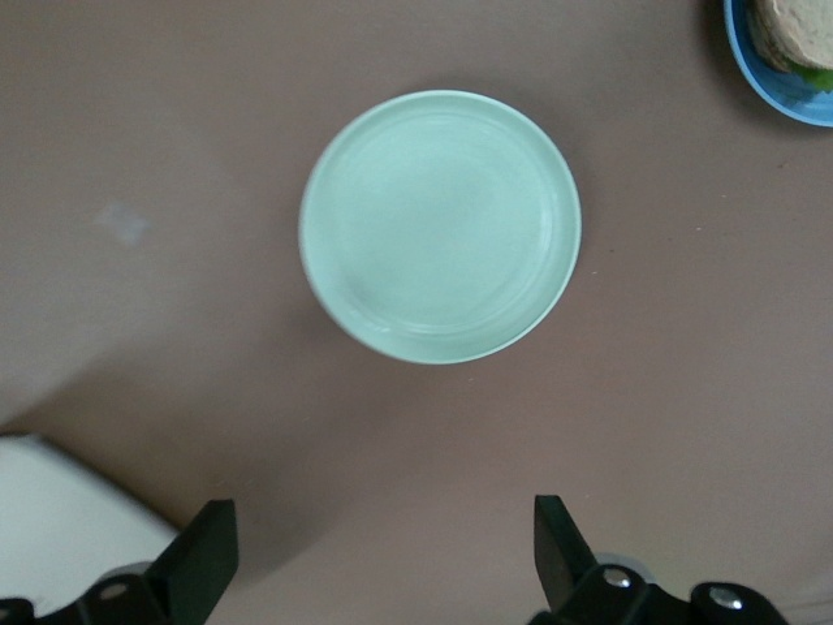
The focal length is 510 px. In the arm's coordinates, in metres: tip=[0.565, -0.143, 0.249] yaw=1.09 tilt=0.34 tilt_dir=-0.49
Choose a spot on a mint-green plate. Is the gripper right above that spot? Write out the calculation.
Mint-green plate: pixel (440, 214)
Spot straight below the gripper: (406, 265)
Error right in the image ≈ 0.026 m
Error up in the image ≈ 0.039 m
Image right, in the arm's axes = (cos(yaw), sin(yaw)) = (cos(1.09), sin(1.09)) = (0.462, 0.887)
Image up, in the arm's axes = (-sin(yaw), cos(yaw)) = (-0.887, 0.462)
Move = error right × image right + error up × image up = 0.026 × (0.462, 0.887) + 0.039 × (-0.887, 0.462) = (-0.023, 0.041) m
New position = tip + move = (0.565, -0.143) + (-0.023, 0.041) = (0.542, -0.102) m
Distance to move = √((-0.023)² + 0.041²) = 0.047 m
Lined up (within 0.02 m)? 0.047 ≥ 0.02, so no
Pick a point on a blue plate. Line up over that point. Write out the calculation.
Blue plate: pixel (808, 104)
Spot straight below the gripper: (406, 265)
Error right in the image ≈ 0.272 m
Error up in the image ≈ 0.112 m
Image right, in the arm's axes = (cos(yaw), sin(yaw)) = (cos(1.09), sin(1.09)) = (0.462, 0.887)
Image up, in the arm's axes = (-sin(yaw), cos(yaw)) = (-0.887, 0.462)
Move = error right × image right + error up × image up = 0.272 × (0.462, 0.887) + 0.112 × (-0.887, 0.462) = (0.026, 0.293) m
New position = tip + move = (0.565, -0.143) + (0.026, 0.293) = (0.591, 0.150) m
Distance to move = √(0.026² + 0.293²) = 0.294 m
Already lined up (within 0.02 m)? 0.294 ≥ 0.02, so no
